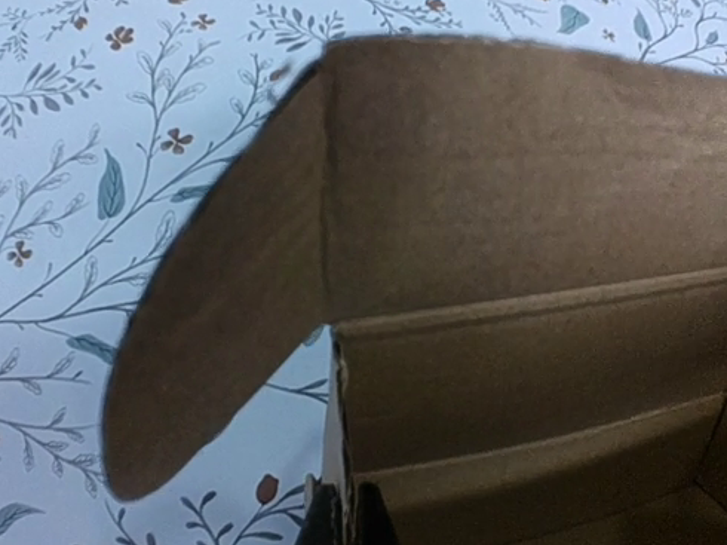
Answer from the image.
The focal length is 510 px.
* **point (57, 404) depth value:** 17.0 centimetres.
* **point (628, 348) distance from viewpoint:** 12.4 centimetres.
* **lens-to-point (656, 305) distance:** 11.4 centimetres.
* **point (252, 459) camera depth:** 17.5 centimetres.
